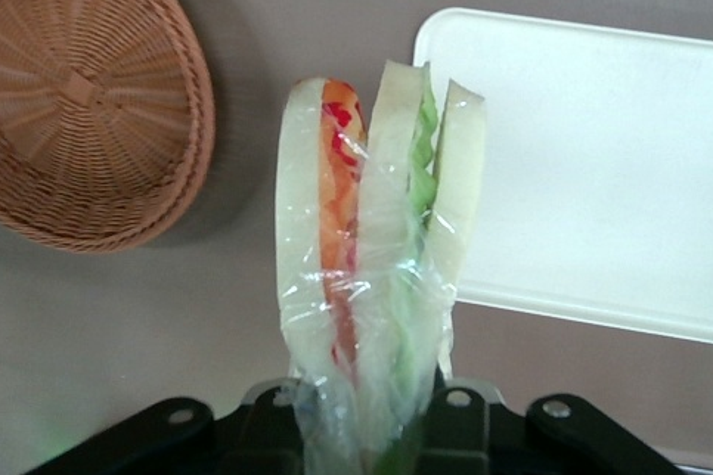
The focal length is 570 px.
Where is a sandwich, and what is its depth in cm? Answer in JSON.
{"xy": [377, 236], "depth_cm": 12.9}
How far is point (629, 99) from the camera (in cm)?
47.6
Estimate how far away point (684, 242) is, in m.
0.507
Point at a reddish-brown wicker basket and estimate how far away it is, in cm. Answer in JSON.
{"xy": [73, 80], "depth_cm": 52.1}
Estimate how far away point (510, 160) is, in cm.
50.4
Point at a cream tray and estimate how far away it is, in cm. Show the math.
Pixel: (656, 179)
Edge pixels: (620, 327), (658, 35)
Apparent size = sqrt((658 - 620)**2 + (327 - 35)**2) = 294 px
Actual size ~ 26.9 cm
Distance from the camera = focal length * actual size / apparent size = 570 * 26.9 / 294 = 52.2 cm
